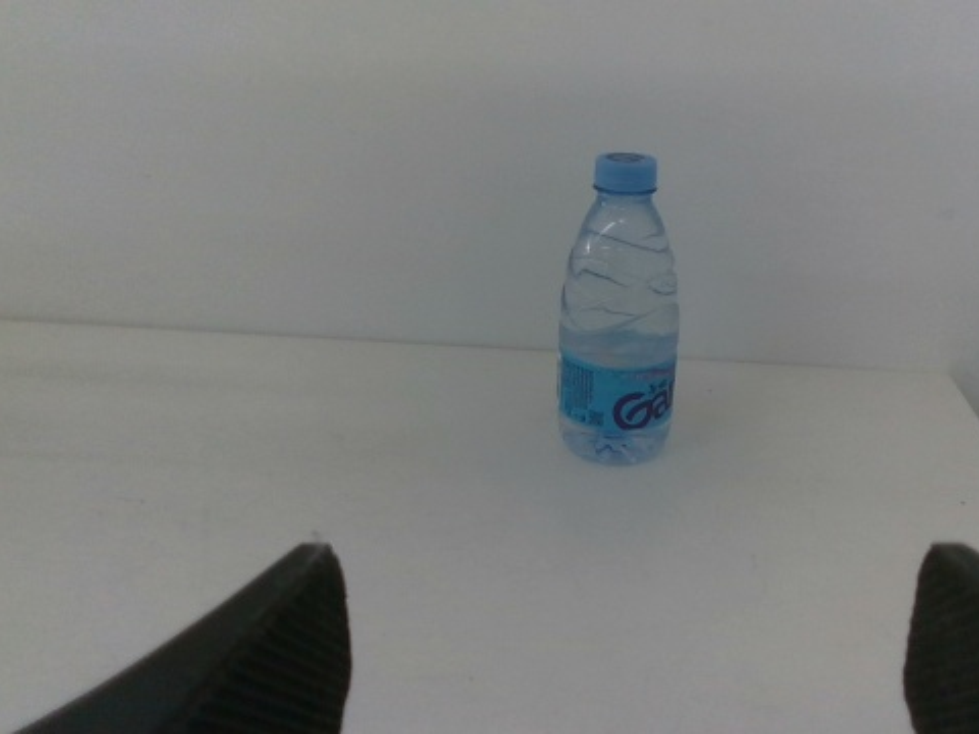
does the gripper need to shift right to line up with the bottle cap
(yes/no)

yes

